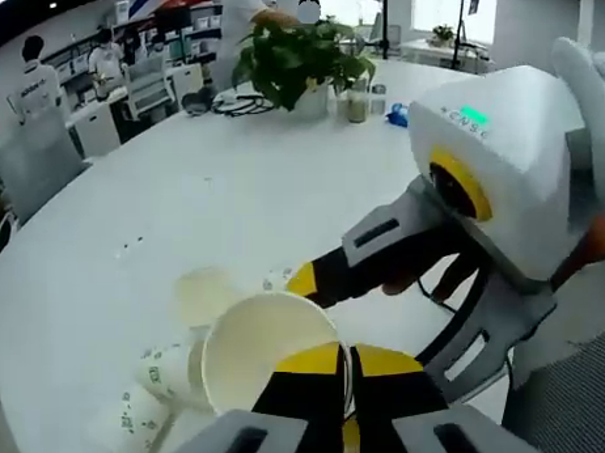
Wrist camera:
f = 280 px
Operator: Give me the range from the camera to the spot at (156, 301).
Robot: about 349 millimetres
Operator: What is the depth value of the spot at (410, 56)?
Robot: about 2870 millimetres
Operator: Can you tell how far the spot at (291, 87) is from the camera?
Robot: about 674 millimetres
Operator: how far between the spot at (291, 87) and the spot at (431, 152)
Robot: about 696 millimetres
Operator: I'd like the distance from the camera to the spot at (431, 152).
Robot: about 75 millimetres
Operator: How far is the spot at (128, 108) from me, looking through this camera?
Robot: about 2227 millimetres
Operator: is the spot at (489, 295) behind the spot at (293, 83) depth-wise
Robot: no
